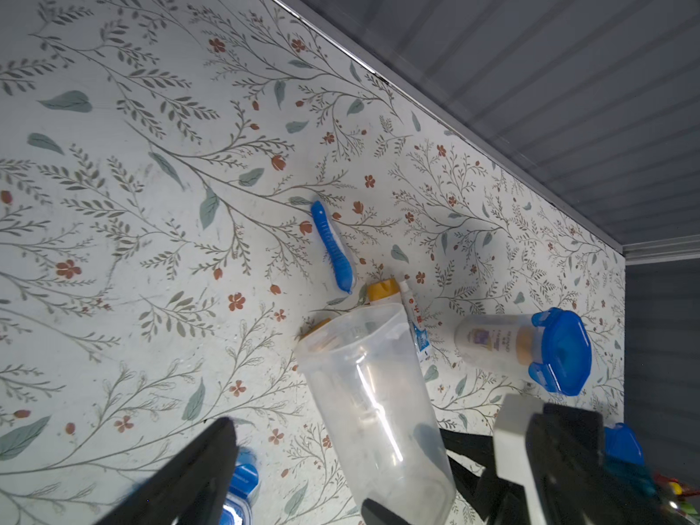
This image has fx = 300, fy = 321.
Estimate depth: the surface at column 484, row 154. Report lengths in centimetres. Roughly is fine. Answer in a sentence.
It's roughly 50 centimeters from the lens.

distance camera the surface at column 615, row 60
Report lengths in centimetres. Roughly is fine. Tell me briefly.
About 34 centimeters from the camera.

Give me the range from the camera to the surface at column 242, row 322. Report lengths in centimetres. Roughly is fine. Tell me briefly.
Around 31 centimeters.

